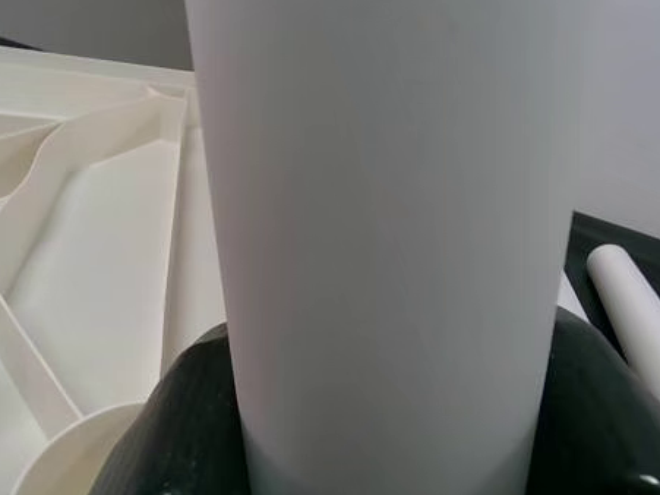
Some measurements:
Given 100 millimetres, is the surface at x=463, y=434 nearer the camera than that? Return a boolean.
true
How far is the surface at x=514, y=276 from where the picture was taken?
roughly 5.5 centimetres
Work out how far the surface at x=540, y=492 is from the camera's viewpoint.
roughly 6.2 centimetres
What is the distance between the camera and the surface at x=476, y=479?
roughly 6.0 centimetres
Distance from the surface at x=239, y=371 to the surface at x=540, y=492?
roughly 3.5 centimetres
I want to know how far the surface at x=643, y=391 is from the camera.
roughly 6.0 centimetres
